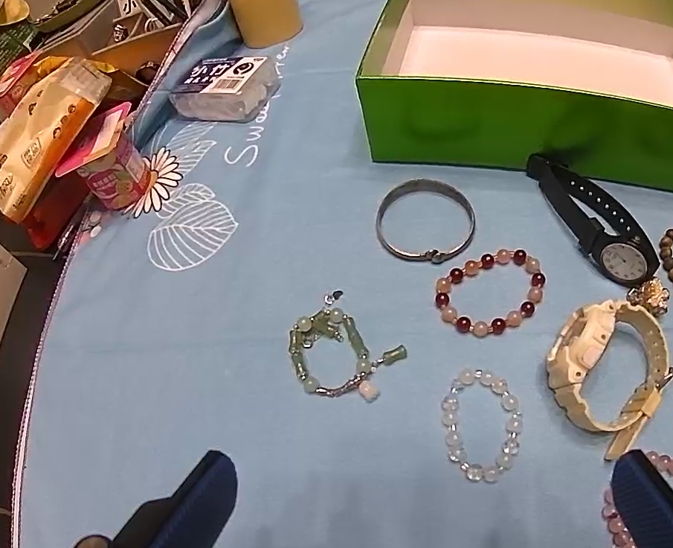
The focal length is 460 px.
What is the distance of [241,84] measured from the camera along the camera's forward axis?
35.9 cm

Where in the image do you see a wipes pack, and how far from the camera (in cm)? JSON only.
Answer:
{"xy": [226, 85], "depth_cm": 36.3}

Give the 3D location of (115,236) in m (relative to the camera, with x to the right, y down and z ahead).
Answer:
(-0.182, -0.034, 0.343)

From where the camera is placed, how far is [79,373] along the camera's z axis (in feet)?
0.929

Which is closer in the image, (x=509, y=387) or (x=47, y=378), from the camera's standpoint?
(x=509, y=387)

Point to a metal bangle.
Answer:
(424,220)

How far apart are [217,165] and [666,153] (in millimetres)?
328

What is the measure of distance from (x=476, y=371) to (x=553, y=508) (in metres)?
0.082

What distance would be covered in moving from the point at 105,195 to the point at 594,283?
369 mm

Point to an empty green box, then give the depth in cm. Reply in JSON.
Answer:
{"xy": [564, 130], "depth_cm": 24.8}

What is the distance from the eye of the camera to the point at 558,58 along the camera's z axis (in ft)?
1.150

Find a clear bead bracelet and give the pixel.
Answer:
(482, 426)

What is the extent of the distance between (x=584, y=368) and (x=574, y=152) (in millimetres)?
151

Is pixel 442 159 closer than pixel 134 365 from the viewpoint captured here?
No

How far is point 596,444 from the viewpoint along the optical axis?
190 millimetres

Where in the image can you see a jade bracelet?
(334,354)

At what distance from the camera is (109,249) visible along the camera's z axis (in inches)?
13.28

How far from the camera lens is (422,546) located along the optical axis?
0.610 feet

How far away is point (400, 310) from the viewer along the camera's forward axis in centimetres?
25.4

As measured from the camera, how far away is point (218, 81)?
37.0cm

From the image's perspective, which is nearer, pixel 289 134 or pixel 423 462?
pixel 423 462

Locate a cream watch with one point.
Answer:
(605, 365)

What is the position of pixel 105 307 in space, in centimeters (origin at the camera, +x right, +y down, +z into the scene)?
(-17.2, 2.0, 30.7)
